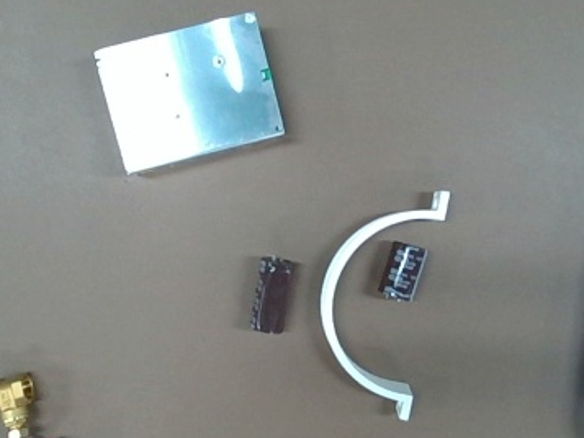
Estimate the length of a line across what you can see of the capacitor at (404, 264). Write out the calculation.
Real size ≈ 4.8 cm
Opposite edges: (395, 299), (410, 244)
Size in the image = √((410 − 395)² + (299 − 244)²) = 57 px
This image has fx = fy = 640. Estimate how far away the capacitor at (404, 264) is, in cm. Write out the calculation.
Distance from the camera = focal length × real size ÷ size in the image = 640 × 4.8 ÷ 57 = 53.9 cm
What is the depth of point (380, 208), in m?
0.553
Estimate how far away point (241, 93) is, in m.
0.501
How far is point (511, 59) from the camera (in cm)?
54.6
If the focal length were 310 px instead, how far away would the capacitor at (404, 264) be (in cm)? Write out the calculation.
Distance from the camera = focal length × real size ÷ size in the image = 310 × 4.8 ÷ 57 = 26.1 cm
